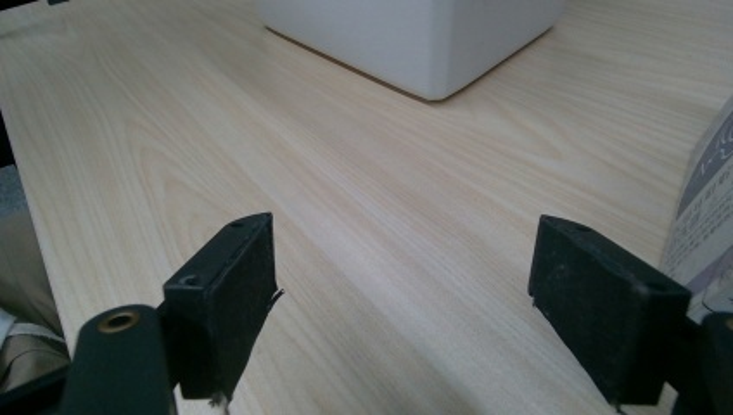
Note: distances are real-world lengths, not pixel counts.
1. How far apart, point to point, are point (49, 25) and point (414, 18)? Tell me briefly.
About 439 mm.
2. Please determine how far apart point (714, 223) and point (332, 227) are. Tell me briefly.
Roughly 144 mm in a straight line.
3. Camera distance of point (714, 223)? Tell me briefly.
Roughly 119 mm.
